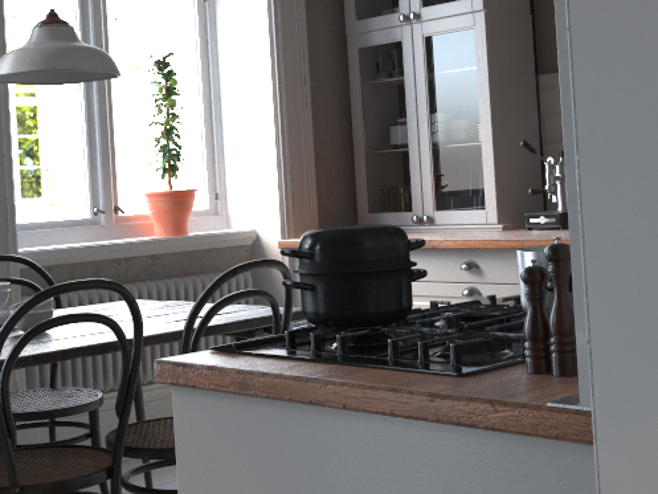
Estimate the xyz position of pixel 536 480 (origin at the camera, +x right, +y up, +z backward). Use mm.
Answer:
(224, -251, -1310)

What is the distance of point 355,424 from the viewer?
4.90ft

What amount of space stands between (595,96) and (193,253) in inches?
163

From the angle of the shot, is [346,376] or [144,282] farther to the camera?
[144,282]

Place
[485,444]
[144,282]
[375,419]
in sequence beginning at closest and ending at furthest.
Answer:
1. [485,444]
2. [375,419]
3. [144,282]

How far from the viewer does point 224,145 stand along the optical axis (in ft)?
18.0

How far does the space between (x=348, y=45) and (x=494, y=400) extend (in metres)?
4.31

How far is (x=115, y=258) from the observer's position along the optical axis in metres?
4.90

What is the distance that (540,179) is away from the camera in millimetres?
5203

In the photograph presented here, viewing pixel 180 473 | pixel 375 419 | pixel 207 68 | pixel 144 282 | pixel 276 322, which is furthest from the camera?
pixel 207 68

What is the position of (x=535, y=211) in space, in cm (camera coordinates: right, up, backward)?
(89, 16, -517)

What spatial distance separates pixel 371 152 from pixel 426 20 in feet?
2.23

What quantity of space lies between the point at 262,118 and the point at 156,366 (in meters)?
3.62

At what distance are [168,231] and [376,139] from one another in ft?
3.50

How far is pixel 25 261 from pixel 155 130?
568 centimetres

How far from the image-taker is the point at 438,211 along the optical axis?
5209mm

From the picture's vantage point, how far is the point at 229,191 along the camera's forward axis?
5.50 m

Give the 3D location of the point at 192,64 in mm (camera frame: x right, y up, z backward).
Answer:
(-1172, 1570, -9957)

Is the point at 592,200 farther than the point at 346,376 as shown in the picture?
No

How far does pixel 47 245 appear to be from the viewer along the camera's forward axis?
4828 mm

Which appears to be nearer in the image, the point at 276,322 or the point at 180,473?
the point at 180,473

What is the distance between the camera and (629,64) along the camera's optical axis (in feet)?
3.70

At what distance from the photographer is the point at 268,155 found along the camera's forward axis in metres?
5.29
